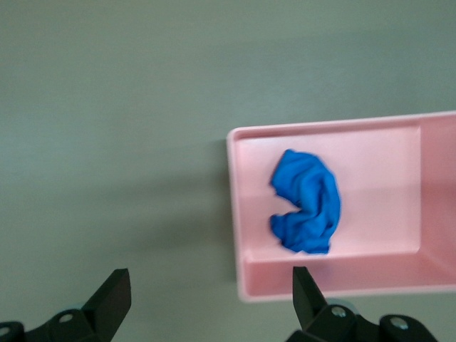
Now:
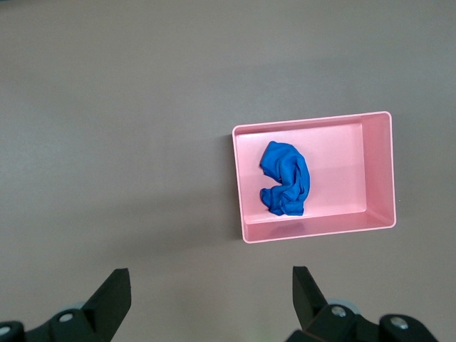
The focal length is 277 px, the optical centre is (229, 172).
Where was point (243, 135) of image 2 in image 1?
[247, 140]
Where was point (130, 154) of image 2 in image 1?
[94, 162]
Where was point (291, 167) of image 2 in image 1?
[315, 188]
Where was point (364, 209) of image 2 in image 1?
[417, 249]
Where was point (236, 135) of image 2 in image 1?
[237, 140]
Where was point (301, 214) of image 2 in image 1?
[325, 251]
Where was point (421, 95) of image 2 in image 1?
out of view
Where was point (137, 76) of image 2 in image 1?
[103, 55]
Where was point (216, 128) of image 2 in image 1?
[211, 129]
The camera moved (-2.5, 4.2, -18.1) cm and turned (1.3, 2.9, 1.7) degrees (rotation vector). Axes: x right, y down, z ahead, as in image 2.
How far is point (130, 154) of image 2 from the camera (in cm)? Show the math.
In image 1: (94, 162)
Lens distortion: small
Corrected for the turn = (94, 162) rotated by (-1.3, -2.9, -1.7) degrees = (76, 172)
Shift in x = 76 − 130 = -54 px
Pixels from centre = 76 − 229 = -153 px
Depth = (focal length × move right − pixels from centre × move ahead) / shift = (277 × (-2.5) − (-153) × (-18.1)) / (-54) = (-692.5 − 2769.3) / (-54) = -3461.8 / (-54) = 64.1 cm
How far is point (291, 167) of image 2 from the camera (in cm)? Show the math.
In image 1: (315, 188)
Lens distortion: small
Corrected for the turn = (315, 188) rotated by (-1.3, -2.9, -1.7) degrees = (300, 192)
Shift in y = 192 − 167 = 25 px
Pixels from centre = 192 − 172 = 20 px
Depth = (focal length × move down − pixels from centre × move ahead) / shift = (277 × 4.2 − 20 × (-18.1)) / 25 = (1163.4 − (-362)) / 25 = 1525.4 / 25 = 61.0 cm
